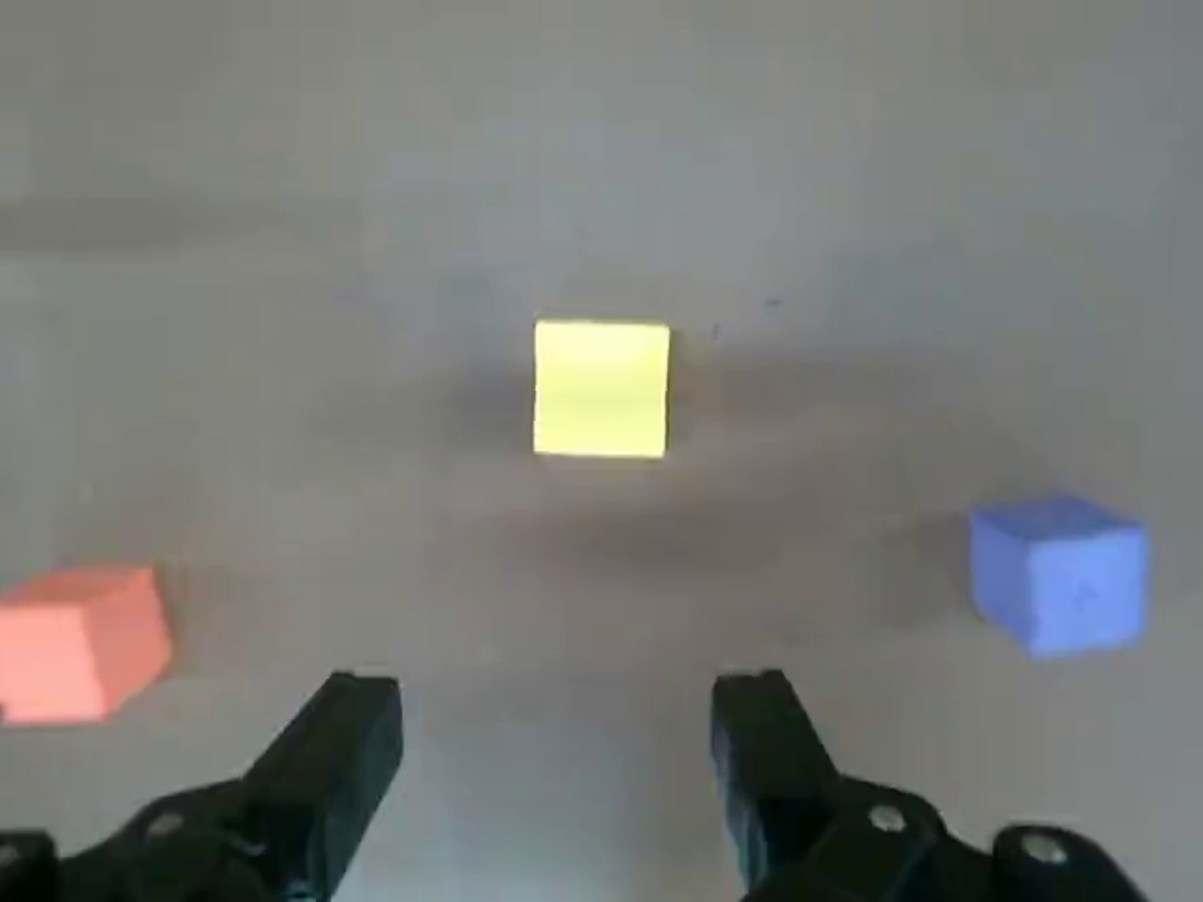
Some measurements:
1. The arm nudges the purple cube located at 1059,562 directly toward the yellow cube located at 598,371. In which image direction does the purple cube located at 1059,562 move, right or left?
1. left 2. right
1
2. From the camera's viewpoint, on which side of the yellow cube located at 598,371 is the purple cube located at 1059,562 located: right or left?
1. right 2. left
1
